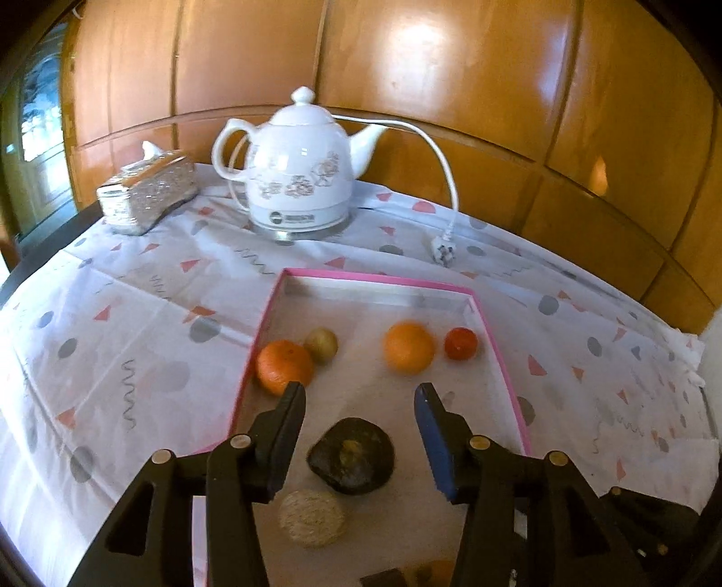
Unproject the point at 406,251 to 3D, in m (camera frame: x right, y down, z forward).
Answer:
(0.062, -0.081, 0.346)

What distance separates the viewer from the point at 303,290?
0.252 m

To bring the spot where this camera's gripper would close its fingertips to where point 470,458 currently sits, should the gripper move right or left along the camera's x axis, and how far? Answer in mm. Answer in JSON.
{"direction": "right", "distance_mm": 34}

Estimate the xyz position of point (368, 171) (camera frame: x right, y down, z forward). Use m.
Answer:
(0.017, -0.239, 0.422)

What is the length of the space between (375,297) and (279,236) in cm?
16.2

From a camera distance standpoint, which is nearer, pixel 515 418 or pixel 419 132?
pixel 515 418

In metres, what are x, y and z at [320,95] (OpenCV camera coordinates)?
(-0.064, -0.362, 0.352)

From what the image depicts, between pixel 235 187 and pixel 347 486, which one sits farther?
pixel 235 187

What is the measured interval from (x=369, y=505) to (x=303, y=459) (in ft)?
0.162

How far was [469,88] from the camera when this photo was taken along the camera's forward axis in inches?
11.18

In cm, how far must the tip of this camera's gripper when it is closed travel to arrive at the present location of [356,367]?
7.8

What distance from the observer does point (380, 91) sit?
326 millimetres

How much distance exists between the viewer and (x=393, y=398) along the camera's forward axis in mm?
193

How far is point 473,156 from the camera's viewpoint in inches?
14.08

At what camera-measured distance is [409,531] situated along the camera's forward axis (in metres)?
0.125

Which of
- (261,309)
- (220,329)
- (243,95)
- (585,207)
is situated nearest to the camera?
(220,329)

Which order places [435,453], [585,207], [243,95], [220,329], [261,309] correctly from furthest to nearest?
[243,95] → [585,207] → [261,309] → [220,329] → [435,453]

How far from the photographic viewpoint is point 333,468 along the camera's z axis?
0.131m

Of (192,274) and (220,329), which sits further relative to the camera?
(192,274)

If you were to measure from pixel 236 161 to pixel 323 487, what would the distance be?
0.546 m

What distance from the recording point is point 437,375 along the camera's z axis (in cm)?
21.1

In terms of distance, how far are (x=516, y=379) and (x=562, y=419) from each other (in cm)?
6.5

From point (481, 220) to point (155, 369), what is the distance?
49.1 centimetres

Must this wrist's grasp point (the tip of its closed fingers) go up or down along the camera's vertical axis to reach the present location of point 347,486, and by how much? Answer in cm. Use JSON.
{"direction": "down", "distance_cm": 5.7}

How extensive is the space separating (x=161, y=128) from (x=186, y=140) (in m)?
0.103

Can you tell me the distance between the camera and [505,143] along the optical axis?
0.324 meters

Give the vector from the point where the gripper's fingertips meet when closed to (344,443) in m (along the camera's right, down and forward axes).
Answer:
(-0.008, 0.036, 0.010)
